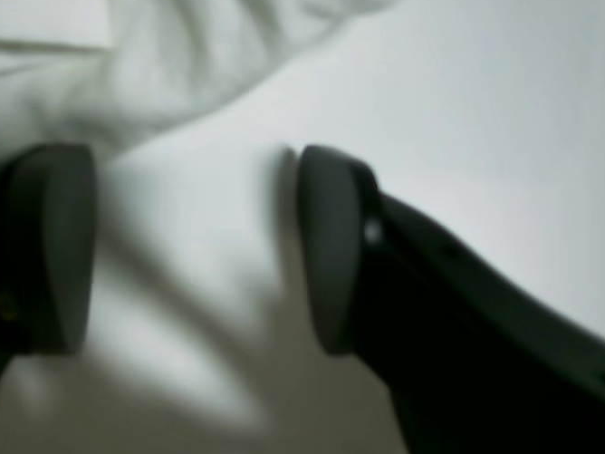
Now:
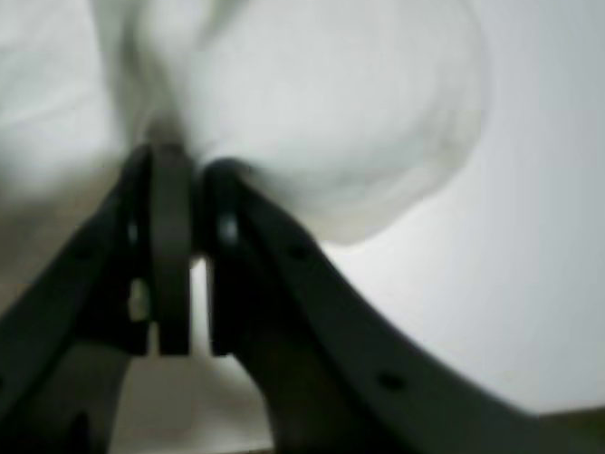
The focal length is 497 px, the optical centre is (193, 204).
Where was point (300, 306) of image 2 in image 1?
on the gripper
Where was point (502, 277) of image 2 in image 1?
out of view
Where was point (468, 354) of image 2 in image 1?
out of view
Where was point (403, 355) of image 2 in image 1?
on the gripper
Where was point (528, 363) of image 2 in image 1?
out of view
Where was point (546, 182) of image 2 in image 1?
out of view
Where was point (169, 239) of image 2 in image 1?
moved
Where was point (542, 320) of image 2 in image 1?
out of view
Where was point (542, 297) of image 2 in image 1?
out of view
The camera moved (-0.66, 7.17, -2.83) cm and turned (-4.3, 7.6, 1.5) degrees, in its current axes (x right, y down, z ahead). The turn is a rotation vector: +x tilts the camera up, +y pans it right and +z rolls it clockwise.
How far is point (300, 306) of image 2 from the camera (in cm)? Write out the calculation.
Match in image 1: it moves with the camera, so can't triangulate
Estimated depth ≈ 7.0 cm
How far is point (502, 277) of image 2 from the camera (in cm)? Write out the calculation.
Match in image 1: out of view, so can't triangulate
Estimated depth ≈ 15.3 cm
